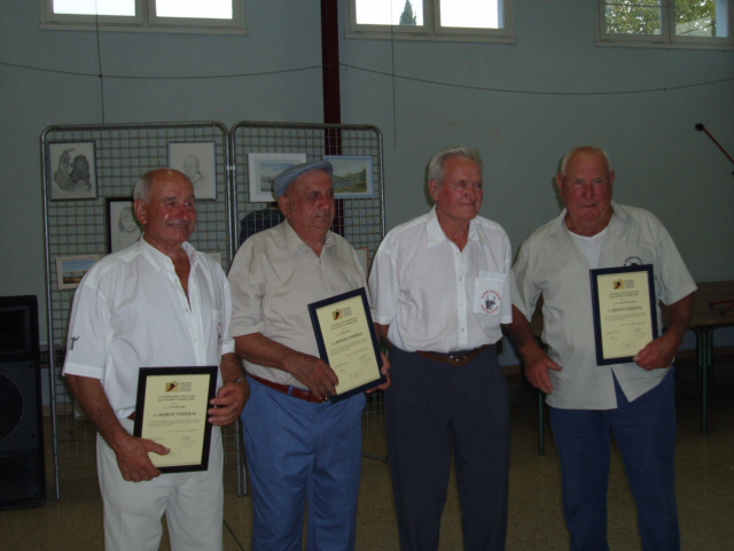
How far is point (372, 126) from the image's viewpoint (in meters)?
4.44

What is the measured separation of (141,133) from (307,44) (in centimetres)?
173

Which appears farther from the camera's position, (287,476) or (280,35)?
(280,35)

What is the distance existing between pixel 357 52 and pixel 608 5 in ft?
8.97

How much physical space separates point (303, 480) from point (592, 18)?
6.21 meters

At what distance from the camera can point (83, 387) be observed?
6.82ft

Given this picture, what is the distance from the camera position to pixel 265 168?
4227 mm

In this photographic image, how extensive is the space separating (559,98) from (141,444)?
20.0ft

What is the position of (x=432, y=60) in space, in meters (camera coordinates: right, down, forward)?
(0.64, -2.08, 6.72)

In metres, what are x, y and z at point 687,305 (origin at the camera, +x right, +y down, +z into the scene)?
(1.23, 0.12, 2.67)

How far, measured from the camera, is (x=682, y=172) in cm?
737

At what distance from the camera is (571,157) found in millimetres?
2646

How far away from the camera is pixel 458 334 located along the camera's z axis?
8.13 feet

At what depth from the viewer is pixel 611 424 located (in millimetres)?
2639

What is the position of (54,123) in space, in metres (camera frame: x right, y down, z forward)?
(-2.69, -1.31, 5.96)

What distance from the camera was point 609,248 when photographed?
262cm

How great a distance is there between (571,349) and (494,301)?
38 centimetres

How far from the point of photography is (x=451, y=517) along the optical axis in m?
3.72

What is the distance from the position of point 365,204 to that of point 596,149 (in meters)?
3.83

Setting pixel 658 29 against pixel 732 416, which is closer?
pixel 732 416

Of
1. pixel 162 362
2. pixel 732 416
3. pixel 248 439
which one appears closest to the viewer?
pixel 162 362

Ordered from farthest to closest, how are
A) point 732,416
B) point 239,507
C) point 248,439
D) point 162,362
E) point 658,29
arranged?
point 658,29
point 732,416
point 239,507
point 248,439
point 162,362

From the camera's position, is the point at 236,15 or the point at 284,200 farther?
the point at 236,15
